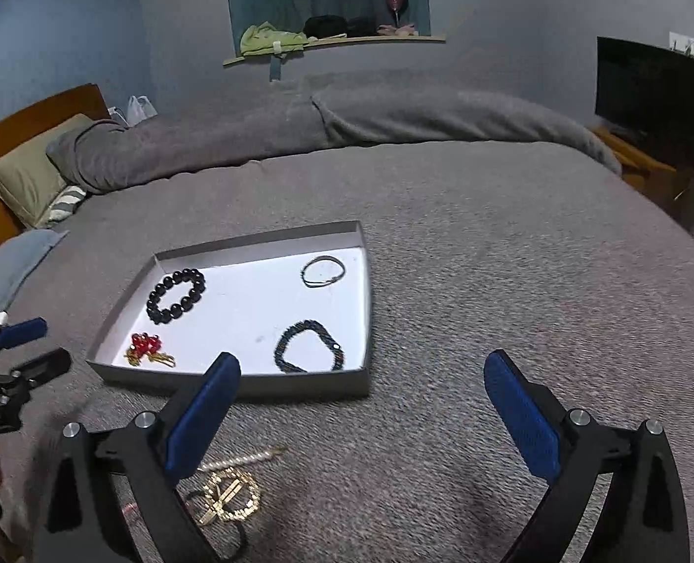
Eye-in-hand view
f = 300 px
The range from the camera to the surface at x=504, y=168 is 19.1 in.
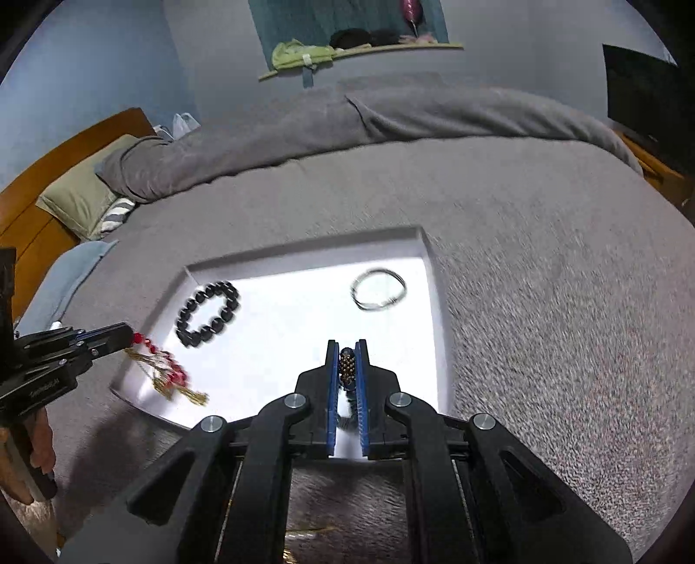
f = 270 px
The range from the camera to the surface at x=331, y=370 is 3.7 in.
